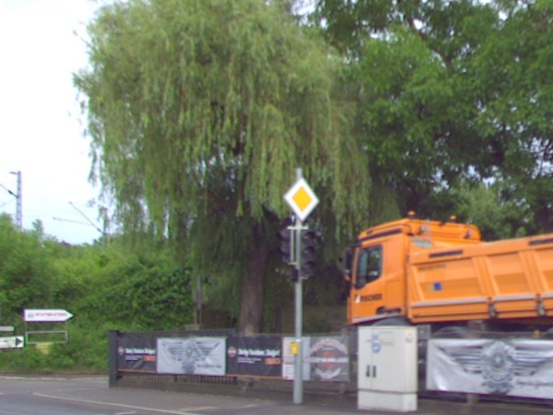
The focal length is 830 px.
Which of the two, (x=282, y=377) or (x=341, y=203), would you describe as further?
(x=341, y=203)

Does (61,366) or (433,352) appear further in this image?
(61,366)

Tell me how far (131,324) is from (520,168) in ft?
84.9

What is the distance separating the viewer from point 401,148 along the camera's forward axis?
21.9 meters

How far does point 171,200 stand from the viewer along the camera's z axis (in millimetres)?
22562

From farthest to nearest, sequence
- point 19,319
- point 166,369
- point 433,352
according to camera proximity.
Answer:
point 19,319, point 166,369, point 433,352

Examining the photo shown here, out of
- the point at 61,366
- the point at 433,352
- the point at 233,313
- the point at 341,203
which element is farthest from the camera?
the point at 61,366

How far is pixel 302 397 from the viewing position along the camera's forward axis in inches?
745

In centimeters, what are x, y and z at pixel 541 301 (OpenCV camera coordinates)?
(414, 139, 1256)

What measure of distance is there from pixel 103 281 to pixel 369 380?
31.6m

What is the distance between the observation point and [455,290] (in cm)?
1416

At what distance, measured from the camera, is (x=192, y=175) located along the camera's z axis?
23177 millimetres

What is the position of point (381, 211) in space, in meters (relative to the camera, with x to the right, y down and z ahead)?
(2.99, 0.08, 23.61)

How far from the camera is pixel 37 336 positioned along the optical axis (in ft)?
131

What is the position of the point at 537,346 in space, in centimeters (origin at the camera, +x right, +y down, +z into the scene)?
(369, 189, 1129)

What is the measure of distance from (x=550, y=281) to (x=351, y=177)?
9158 millimetres

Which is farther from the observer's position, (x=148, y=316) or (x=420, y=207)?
(x=148, y=316)

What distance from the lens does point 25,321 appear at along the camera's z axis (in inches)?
1569

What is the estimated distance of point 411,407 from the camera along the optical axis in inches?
510

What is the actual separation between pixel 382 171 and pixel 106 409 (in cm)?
924

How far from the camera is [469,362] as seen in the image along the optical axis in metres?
12.3

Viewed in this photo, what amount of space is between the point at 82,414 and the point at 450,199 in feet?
55.7

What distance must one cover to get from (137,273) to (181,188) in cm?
1792
